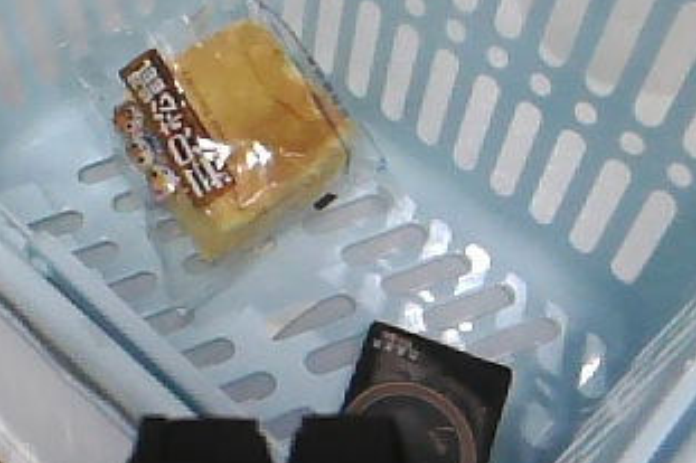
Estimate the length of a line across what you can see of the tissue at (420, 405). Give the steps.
Actual span ≈ 5.3 cm
Endpoints: (349, 380), (495, 433)
Apparent span = √((495 - 349)² + (433 - 380)²) = 155 px
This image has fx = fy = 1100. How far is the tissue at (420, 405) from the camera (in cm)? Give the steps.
Depth = focal length × actual span / apparent span = 1100 × 5.3 / 155 = 37.6 cm
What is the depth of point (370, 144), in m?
0.477
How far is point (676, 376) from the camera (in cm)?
23.1
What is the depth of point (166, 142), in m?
0.415
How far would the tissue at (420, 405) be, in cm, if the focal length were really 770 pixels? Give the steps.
Depth = focal length × actual span / apparent span = 770 × 5.3 / 155 = 26.3 cm
